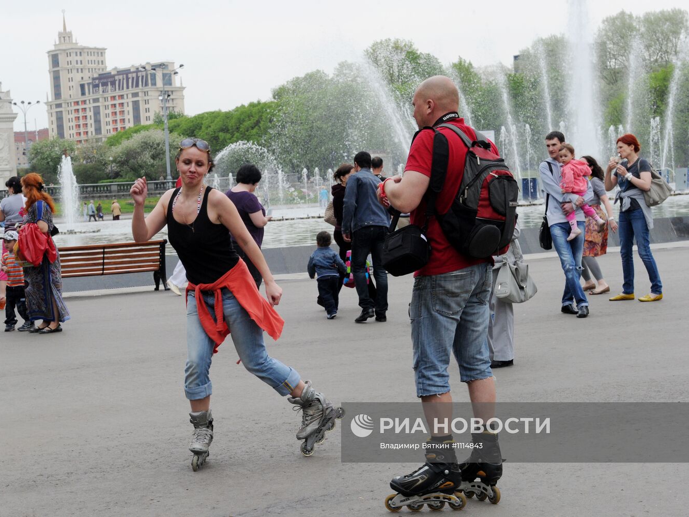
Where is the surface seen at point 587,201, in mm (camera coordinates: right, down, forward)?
(2757, -648, 10316)

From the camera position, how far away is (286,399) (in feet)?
21.3

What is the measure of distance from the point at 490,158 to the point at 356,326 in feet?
19.5

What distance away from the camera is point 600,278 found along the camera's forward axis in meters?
11.2

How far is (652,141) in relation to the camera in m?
57.1

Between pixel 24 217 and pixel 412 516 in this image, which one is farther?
pixel 24 217

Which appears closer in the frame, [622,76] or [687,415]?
[687,415]

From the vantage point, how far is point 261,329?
5028mm

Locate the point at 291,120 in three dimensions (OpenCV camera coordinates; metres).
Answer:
(-4.21, -11.05, 72.69)

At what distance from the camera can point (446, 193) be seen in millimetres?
3997

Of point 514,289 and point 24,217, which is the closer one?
point 514,289

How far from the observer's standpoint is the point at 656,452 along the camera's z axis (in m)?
4.76

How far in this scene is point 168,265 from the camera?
15.6m

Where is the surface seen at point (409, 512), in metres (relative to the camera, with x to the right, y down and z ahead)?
(0.29, 1.14, 4.07)

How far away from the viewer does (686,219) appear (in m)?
17.8

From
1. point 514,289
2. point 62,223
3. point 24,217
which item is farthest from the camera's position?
point 62,223

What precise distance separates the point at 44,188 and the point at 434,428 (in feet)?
26.2

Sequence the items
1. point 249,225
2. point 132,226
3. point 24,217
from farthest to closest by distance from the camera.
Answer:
point 24,217 → point 249,225 → point 132,226

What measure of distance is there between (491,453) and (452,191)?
1193 millimetres

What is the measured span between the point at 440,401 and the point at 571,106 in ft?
144

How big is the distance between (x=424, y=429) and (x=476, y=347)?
1378 mm

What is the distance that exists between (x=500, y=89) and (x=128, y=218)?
31745 millimetres

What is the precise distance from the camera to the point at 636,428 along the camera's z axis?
5224 mm
